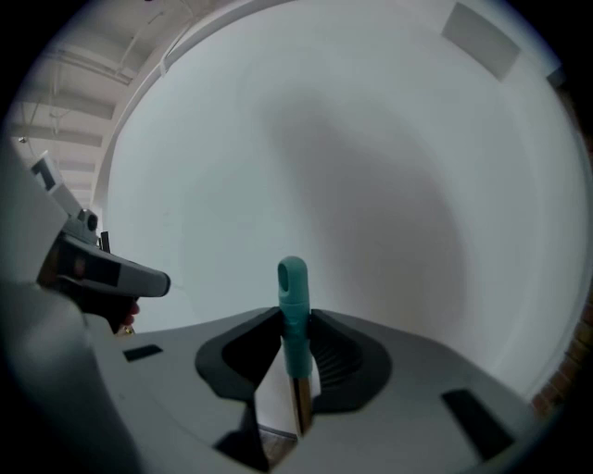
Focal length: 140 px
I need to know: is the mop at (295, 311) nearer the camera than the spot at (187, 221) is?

Yes.

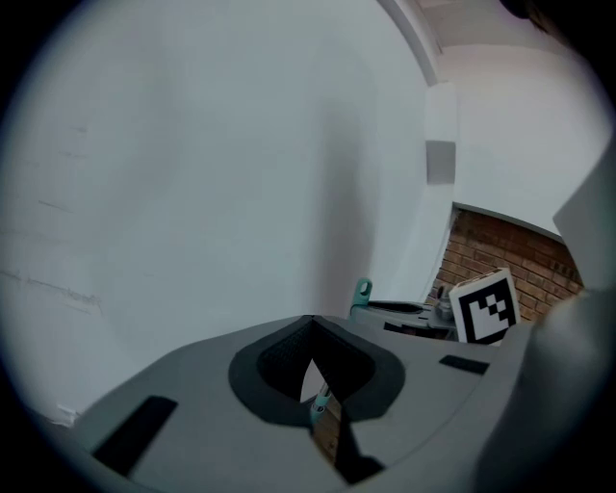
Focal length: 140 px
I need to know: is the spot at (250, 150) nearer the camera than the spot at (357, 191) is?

Yes.

